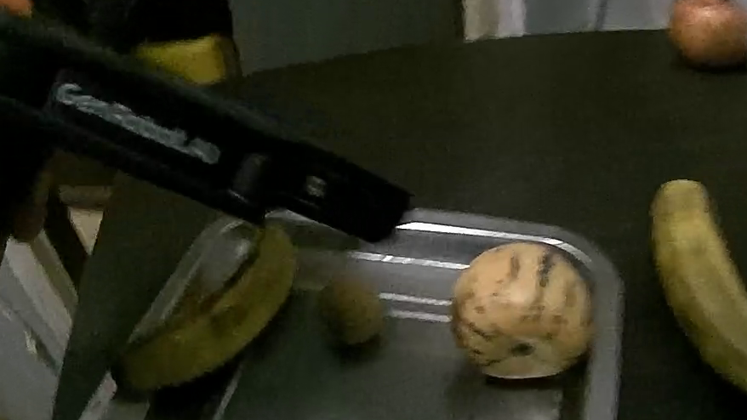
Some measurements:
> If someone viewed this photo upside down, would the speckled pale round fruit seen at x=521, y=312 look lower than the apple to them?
no
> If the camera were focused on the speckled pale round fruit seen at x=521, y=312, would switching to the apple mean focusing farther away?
yes
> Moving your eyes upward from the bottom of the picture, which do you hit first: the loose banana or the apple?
the loose banana
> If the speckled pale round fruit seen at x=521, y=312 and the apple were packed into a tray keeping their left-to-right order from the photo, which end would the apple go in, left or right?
right
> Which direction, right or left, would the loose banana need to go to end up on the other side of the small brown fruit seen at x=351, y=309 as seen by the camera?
left
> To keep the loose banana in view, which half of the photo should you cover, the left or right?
left
